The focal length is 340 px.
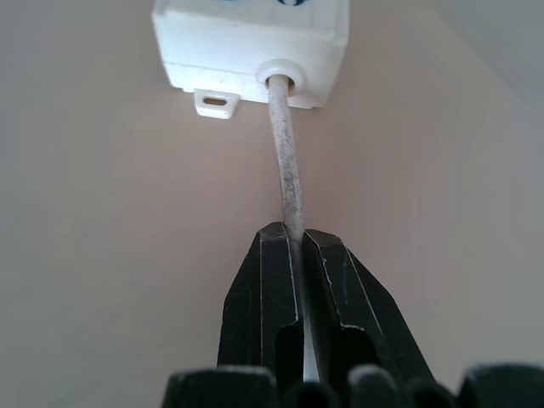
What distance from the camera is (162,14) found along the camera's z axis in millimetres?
100

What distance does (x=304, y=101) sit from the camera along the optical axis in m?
0.131

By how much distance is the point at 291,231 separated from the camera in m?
0.090

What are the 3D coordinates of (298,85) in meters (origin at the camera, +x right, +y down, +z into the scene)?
(0.011, -0.043, 0.122)

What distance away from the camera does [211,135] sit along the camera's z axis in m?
0.130

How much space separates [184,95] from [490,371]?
0.419 feet

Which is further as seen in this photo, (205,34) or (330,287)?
(205,34)

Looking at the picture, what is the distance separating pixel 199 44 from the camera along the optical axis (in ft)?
0.330

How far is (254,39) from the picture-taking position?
0.342ft

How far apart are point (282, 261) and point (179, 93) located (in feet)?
0.303

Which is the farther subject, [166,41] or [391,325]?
[166,41]

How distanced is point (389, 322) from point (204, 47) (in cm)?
9.0

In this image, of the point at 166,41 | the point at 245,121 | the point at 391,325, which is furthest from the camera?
the point at 245,121

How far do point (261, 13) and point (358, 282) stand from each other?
85 mm

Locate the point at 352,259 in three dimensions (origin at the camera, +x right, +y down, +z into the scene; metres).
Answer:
(0.019, 0.012, 0.074)

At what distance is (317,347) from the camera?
70 mm

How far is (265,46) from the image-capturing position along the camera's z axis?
107mm

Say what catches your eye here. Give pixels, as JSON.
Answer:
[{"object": "thin white cable", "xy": [284, 161]}]
